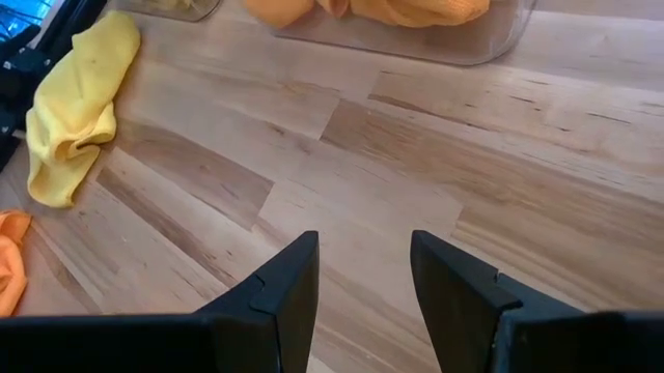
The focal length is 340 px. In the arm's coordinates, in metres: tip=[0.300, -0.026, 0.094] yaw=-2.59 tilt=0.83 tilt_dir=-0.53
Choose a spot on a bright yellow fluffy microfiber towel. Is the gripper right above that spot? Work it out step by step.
Bright yellow fluffy microfiber towel: pixel (70, 119)
Going straight down, the gripper lands at: (438, 274)
Offset right in the image ≈ -0.384 m
Offset up in the image ≈ 0.183 m
Image right, in the arm's axes = (cos(yaw), sin(yaw)) = (cos(-2.59), sin(-2.59)) = (-0.852, -0.524)
Image up, in the arm's axes = (-sin(yaw), cos(yaw)) = (0.524, -0.852)
Move = offset right × image right + offset up × image up = -0.384 × (-0.852, -0.524) + 0.183 × (0.524, -0.852) = (0.423, 0.045) m
Goal = tip + move = (0.300, -0.026) + (0.423, 0.045) = (0.723, 0.019) m
Distance to move = √(0.423² + 0.045²) = 0.425 m
Lined up (within 0.02 m)? 0.425 ≥ 0.02, so no
